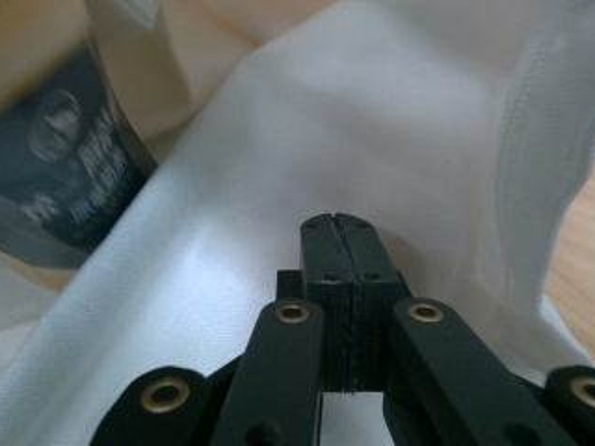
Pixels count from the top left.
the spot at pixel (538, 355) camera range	14 cm
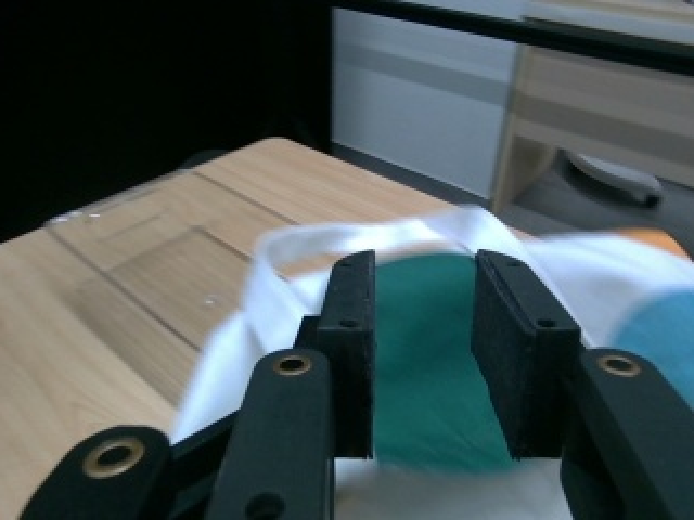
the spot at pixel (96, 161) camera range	156 cm
